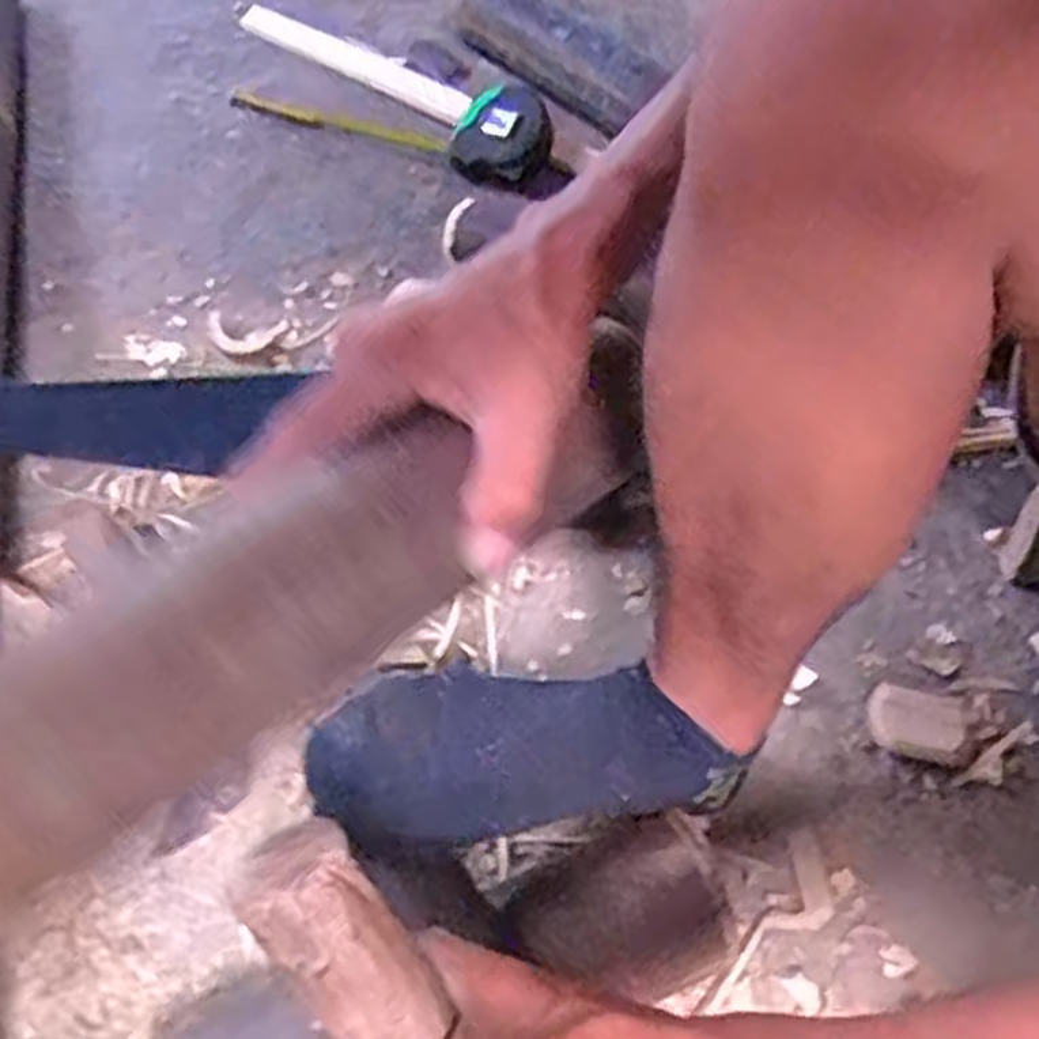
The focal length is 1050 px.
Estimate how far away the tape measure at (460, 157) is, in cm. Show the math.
Endpoints: (230, 102), (550, 124)
Actual size ≈ 29.4 cm
Apparent size = √((550 - 230)² + (124 - 102)²) = 321 px
Distance = focal length · actual size / apparent size = 1050 · 29.4 / 321 = 96.2 cm
